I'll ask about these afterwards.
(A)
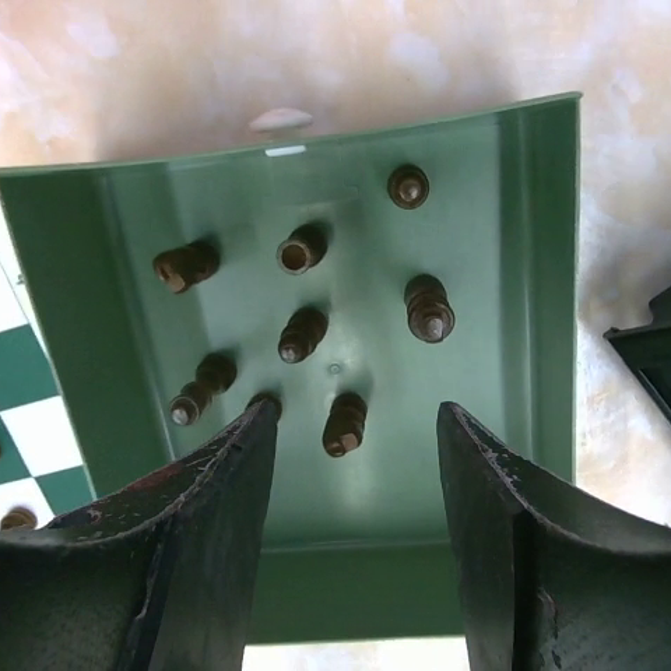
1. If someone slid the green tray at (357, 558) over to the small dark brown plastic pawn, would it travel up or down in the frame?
up
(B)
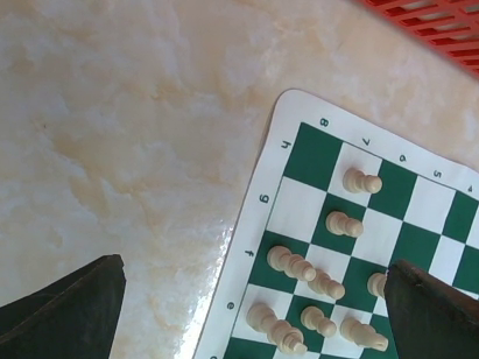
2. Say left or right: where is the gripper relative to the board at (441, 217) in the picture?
left
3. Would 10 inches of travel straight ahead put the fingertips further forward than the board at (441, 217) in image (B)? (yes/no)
yes
